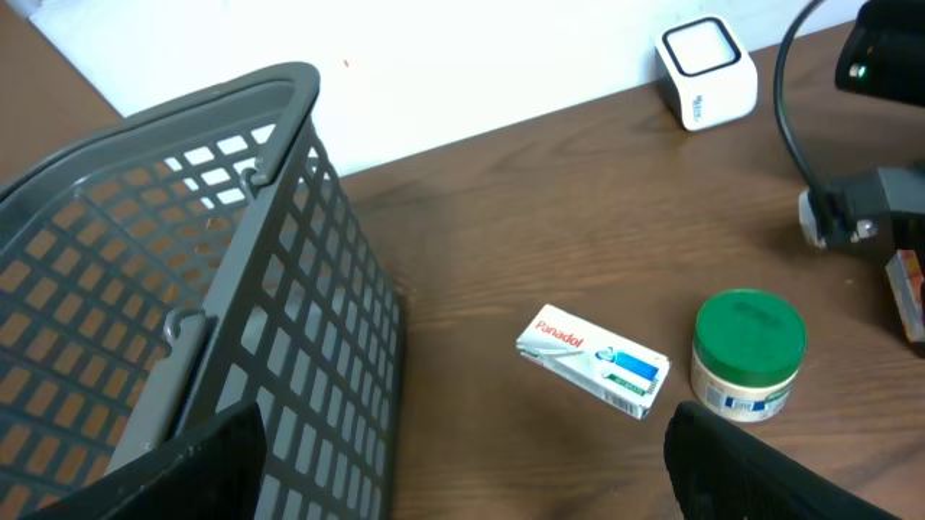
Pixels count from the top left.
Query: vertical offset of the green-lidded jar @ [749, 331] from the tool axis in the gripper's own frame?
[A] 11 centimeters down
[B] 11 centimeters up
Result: [A] 11 centimeters down
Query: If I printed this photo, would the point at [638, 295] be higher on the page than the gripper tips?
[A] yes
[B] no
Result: [A] yes
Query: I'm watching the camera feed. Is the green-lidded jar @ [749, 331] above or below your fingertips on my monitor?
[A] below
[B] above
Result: [B] above
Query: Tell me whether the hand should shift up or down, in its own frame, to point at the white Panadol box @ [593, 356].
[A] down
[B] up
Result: [A] down
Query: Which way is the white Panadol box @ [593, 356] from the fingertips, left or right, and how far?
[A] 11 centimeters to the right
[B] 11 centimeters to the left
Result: [A] 11 centimeters to the right
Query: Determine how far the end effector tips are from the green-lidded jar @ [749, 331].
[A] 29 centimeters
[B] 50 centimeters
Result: [A] 29 centimeters
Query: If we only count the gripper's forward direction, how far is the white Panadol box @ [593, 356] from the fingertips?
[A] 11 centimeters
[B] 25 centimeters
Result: [B] 25 centimeters
